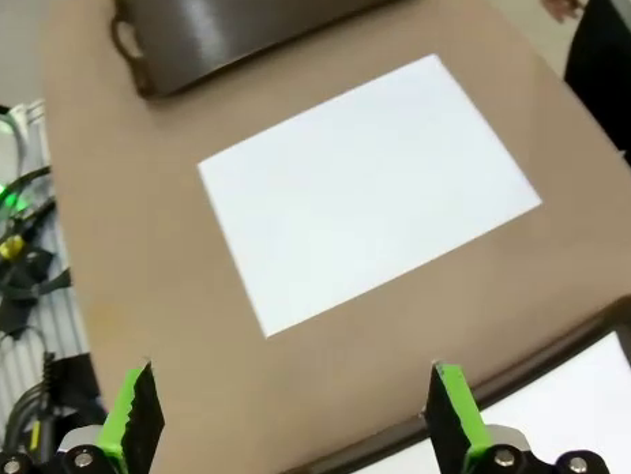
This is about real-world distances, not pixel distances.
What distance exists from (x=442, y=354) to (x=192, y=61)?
44.8cm

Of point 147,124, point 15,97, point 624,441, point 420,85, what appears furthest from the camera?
point 15,97

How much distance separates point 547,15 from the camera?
157.4 cm

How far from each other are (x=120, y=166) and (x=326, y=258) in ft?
0.893

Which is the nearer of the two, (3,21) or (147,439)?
(147,439)

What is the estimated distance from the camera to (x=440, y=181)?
0.474 meters

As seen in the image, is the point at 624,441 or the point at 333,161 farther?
the point at 333,161

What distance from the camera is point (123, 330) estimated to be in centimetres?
47.4

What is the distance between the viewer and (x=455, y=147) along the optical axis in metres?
0.484

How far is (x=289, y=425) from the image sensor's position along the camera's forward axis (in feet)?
1.369

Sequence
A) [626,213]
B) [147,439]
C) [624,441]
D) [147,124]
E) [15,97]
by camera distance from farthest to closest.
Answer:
[15,97]
[147,124]
[626,213]
[624,441]
[147,439]

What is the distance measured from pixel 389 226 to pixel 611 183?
241 mm

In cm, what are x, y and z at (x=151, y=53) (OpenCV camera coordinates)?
(-21.5, -24.3, 59.6)

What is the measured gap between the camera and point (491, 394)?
0.392m

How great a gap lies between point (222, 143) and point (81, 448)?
47.1 cm

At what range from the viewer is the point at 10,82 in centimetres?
193.3

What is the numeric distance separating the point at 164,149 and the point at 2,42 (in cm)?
231.6

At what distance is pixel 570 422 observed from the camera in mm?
371

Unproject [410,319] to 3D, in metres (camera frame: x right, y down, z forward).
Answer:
(0.086, 0.074, 0.434)

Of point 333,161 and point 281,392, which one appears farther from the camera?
point 333,161

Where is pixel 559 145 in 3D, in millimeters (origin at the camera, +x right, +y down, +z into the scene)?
(256, -95, 467)

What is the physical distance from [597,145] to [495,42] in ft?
0.557

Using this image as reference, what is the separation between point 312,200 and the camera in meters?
0.489
